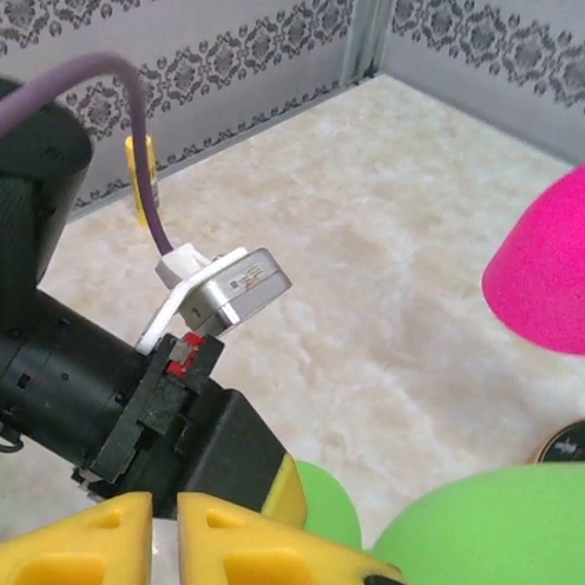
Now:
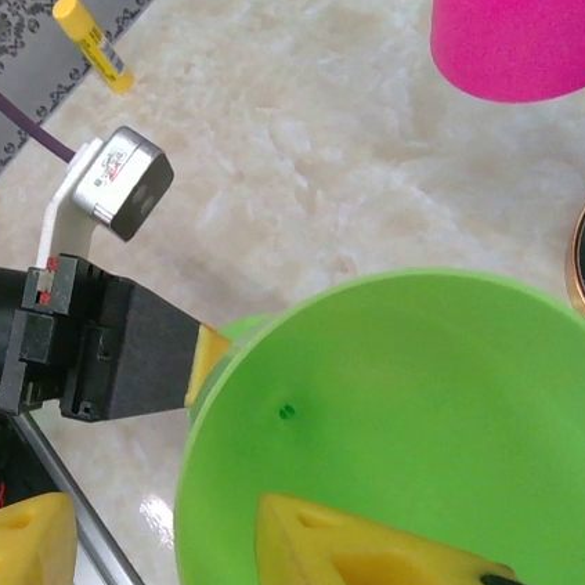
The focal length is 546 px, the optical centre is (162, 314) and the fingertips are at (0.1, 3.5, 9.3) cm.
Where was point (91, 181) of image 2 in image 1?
[227, 282]
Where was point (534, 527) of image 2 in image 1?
out of view
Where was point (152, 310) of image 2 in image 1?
[247, 422]
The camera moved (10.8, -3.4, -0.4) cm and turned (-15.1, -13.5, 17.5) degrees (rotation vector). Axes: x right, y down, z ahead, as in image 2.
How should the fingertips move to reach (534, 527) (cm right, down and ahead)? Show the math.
Same point in image 1: out of view, so can't triangulate
Estimated depth ≈ 11.4 cm
Right of the camera = (x - centre x) * depth / focal length = (534 - 162) * 11.4 / 546 = 7.8 cm
Down from the camera = (y - centre y) * depth / focal length = (527 - 314) * 11.4 / 546 = 4.4 cm
From the fingertips = (right, down, depth) - fingertips = (7.8, 4.4, 11.4) - (0.1, 3.5, 9.3) = (7.7, 0.9, 2.1) cm
Is that point where the fingertips would close? no
